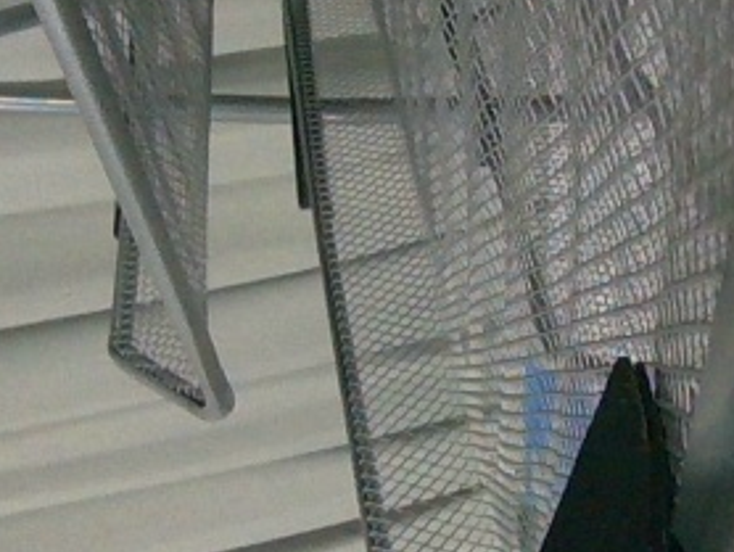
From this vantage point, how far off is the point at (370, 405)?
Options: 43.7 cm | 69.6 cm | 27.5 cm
27.5 cm

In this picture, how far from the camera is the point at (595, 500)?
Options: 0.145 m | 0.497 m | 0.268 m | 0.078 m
0.078 m

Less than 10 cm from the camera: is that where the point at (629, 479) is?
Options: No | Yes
Yes

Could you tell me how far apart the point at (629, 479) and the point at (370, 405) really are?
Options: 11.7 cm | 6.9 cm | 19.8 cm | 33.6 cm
19.8 cm

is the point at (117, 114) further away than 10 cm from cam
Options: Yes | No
Yes

